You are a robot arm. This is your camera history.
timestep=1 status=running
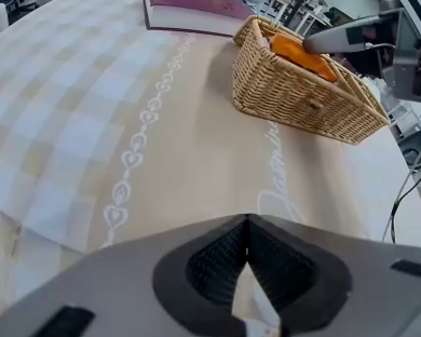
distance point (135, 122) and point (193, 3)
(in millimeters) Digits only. 278
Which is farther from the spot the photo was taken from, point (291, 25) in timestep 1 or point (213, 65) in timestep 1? point (291, 25) in timestep 1
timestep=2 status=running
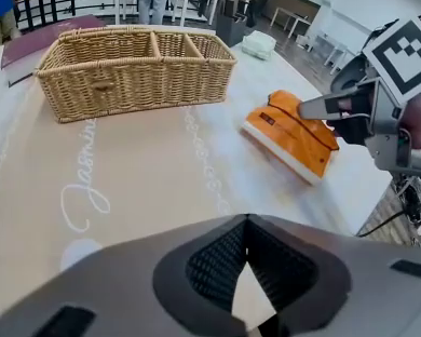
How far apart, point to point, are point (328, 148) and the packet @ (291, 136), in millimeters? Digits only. 60
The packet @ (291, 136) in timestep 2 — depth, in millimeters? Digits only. 222
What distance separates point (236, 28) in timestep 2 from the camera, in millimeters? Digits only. 430
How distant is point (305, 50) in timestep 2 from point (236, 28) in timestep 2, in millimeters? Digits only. 4483
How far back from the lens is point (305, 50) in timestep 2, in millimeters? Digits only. 3124
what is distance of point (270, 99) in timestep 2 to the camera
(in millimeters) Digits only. 227
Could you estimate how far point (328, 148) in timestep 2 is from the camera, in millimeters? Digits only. 202
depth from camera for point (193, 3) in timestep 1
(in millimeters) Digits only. 227
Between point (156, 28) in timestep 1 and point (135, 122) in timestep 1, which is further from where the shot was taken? point (156, 28) in timestep 1
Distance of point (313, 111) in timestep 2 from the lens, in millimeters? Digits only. 176
